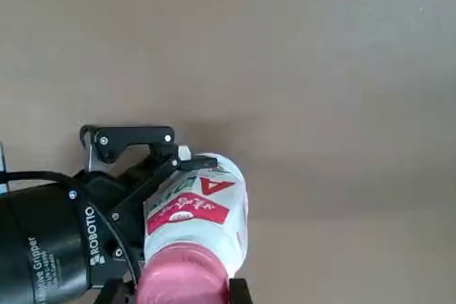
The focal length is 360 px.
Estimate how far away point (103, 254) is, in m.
0.217
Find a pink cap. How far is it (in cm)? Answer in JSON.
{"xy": [182, 303], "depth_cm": 15.3}
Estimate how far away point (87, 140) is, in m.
0.232
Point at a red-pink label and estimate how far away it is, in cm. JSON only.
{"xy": [188, 206], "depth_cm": 20.0}
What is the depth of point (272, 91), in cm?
32.2
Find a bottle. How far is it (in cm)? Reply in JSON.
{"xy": [196, 241], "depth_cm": 17.4}
